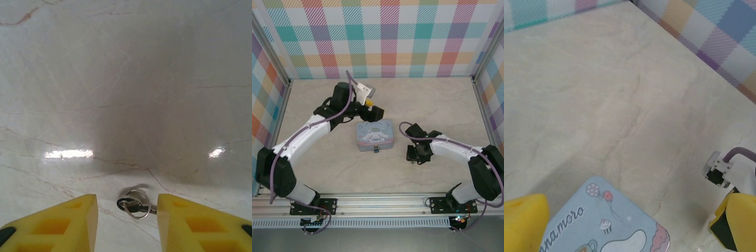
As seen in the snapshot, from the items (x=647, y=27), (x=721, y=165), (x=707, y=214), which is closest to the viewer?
(x=721, y=165)

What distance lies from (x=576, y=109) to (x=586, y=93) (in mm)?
47

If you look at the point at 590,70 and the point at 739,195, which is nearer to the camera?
the point at 739,195

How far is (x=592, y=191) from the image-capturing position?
25.1cm

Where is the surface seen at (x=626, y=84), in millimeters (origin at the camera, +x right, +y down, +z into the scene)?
(-8, -94, 471)

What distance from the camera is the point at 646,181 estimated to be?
362 millimetres

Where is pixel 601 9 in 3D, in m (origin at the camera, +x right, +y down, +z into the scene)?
(-0.084, -0.343, 0.604)

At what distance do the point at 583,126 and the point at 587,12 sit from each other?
14.69 inches

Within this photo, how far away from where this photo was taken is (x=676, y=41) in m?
0.638

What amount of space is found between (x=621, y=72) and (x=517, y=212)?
44.5 centimetres

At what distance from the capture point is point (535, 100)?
0.380 metres

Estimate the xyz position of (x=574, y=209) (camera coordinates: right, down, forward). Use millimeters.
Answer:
(-63, 95, 234)

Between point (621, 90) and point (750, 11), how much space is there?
0.421 meters

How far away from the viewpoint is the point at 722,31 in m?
0.611

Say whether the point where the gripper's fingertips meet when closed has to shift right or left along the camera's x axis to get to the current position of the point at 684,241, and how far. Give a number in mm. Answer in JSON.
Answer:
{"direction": "right", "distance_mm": 85}

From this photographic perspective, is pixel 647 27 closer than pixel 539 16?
No

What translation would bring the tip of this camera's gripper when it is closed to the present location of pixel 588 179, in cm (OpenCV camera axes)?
(-5.5, 3.1, 16.4)

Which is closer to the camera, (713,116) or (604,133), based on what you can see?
(604,133)

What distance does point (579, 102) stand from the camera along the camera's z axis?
0.406 meters

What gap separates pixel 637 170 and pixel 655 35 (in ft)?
1.432

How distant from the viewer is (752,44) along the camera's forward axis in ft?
1.892

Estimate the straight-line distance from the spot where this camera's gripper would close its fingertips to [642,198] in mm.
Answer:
266

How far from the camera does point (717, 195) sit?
391mm

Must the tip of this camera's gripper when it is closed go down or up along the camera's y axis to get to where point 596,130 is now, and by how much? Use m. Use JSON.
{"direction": "up", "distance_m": 0.027}

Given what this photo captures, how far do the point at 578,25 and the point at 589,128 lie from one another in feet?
1.018

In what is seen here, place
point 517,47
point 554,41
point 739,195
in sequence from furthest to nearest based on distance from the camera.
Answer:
1. point 554,41
2. point 517,47
3. point 739,195

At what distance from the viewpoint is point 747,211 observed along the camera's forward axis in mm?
77
